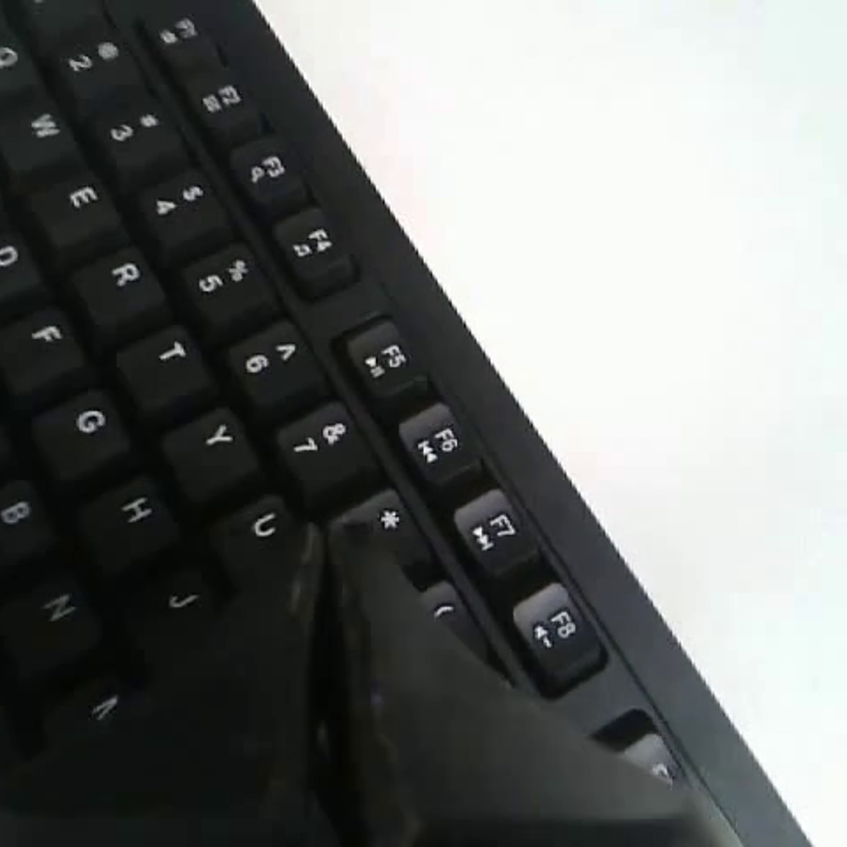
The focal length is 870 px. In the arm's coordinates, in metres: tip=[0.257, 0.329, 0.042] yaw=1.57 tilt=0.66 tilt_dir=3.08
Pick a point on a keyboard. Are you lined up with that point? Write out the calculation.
Keyboard: at (96, 322)
Going straight down, the gripper lands at: (307, 637)
Error right in the image ~ -0.041 m
Error up in the image ~ 0.057 m
Image right, in the arm's axes = (cos(yaw), sin(yaw)) = (cos(1.57), sin(1.57)) = (0.001, 1.000)
Image up, in the arm's axes = (-sin(yaw), cos(yaw)) = (-1.000, 0.001)
Move = error right * image right + error up * image up = -0.041 * (0.001, 1.000) + 0.057 * (-1.000, 0.001) = (-0.057, -0.041) m
Goal = tip + move = (0.257, 0.329) + (-0.057, -0.041) = (0.200, 0.288) m
Length of the move = sqrt((-0.057)**2 + (-0.041)**2) = 0.070 m
Lined up (within 0.02 m)? 0.070 >= 0.02, so no
